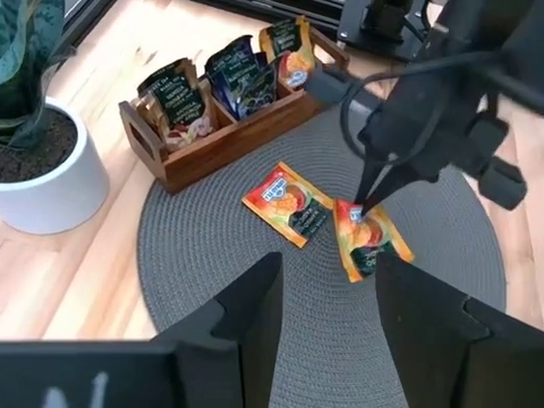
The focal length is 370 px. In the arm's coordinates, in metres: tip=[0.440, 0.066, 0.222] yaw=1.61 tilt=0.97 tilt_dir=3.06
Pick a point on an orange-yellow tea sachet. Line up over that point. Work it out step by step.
Orange-yellow tea sachet: pixel (290, 204)
Going straight down, the gripper lands at: (264, 389)
Gap right in the image ≈ 0.018 m
Gap up in the image ≈ 0.168 m
Image right, in the arm's axes = (cos(yaw), sin(yaw)) = (cos(1.61), sin(1.61)) = (-0.039, 0.999)
Image up, in the arm's axes = (-sin(yaw), cos(yaw)) = (-0.999, -0.039)
Move = gap right · image right + gap up · image up = 0.018 · (-0.039, 0.999) + 0.168 · (-0.999, -0.039) = (-0.169, 0.011) m
New position = tip + move = (0.440, 0.066) + (-0.169, 0.011) = (0.271, 0.077) m
Length of the move = √((-0.169)² + 0.011²) = 0.169 m
Already lined up (within 0.02 m)? 0.169 ≥ 0.02, so no
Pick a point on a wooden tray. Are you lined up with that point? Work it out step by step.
Wooden tray: pixel (179, 168)
Going straight down, the gripper lands at: (264, 389)
Gap right in the image ≈ -0.090 m
Gap up in the image ≈ 0.174 m
Image right, in the arm's axes = (cos(yaw), sin(yaw)) = (cos(1.61), sin(1.61)) = (-0.039, 0.999)
Image up, in the arm's axes = (-sin(yaw), cos(yaw)) = (-0.999, -0.039)
Move = gap right · image right + gap up · image up = -0.090 · (-0.039, 0.999) + 0.174 · (-0.999, -0.039) = (-0.170, -0.097) m
New position = tip + move = (0.440, 0.066) + (-0.170, -0.097) = (0.270, -0.031) m
Length of the move = √((-0.170)² + (-0.097)²) = 0.196 m
Lined up (within 0.02 m)? 0.196 ≥ 0.02, so no
